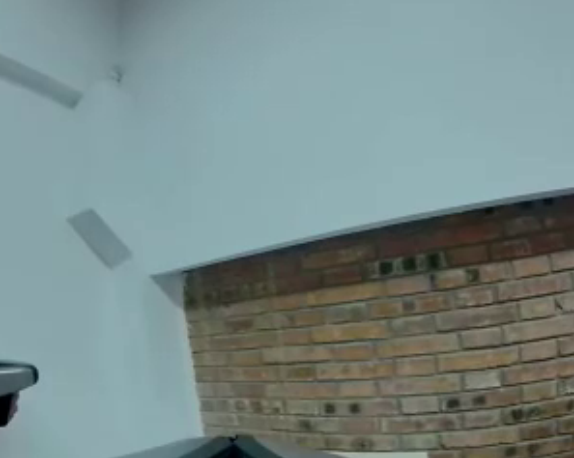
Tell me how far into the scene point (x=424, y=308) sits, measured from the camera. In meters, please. Looks like 0.793m.
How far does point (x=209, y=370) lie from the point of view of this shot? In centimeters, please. I'd say 96.1cm.
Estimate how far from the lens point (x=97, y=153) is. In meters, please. I'd say 0.886m.
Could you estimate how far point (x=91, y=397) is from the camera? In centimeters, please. I'd estimate 69.7cm.
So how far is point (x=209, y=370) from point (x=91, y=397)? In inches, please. About 17.1in apart.
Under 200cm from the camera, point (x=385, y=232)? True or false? true
